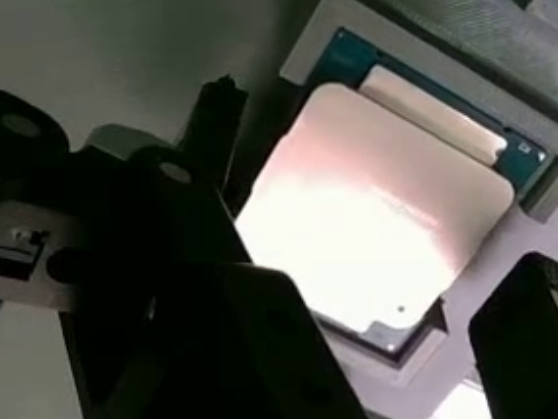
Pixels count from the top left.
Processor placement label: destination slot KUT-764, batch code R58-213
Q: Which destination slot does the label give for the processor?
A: KUT-764
Q: Find the depth of point column 502, row 83.
A: The depth at point column 502, row 83 is 147 millimetres.
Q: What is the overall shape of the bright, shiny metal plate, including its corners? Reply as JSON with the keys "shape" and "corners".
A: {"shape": "roughly square", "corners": "rounded"}
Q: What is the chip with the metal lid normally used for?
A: Processing data in a computer
Q: In the actual world, point column 288, row 404 is how far from point column 533, row 32?
A: The segment joining point column 288, row 404 and point column 533, row 32 has a length of 95 millimetres.
Q: What's nearer the camera in this picture, point column 288, row 404 or the cpu at column 363, row 185?
A: From the camera's viewpoint, the closer of point column 288, row 404 and the cpu at column 363, row 185 is point column 288, row 404.
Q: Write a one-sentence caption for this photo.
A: A brightly lit computer processor sits in a grey holder, with dark gripper parts in the foreground.
